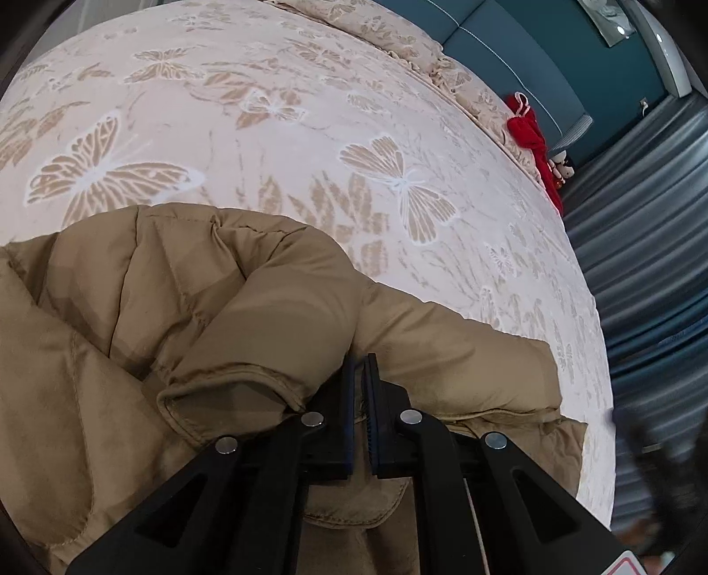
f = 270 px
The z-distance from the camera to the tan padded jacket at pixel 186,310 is 4in.
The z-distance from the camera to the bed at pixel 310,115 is 9in.
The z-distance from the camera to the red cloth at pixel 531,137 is 34in.
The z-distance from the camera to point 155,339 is 3in.
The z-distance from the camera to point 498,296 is 11in.
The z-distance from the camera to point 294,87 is 10in.
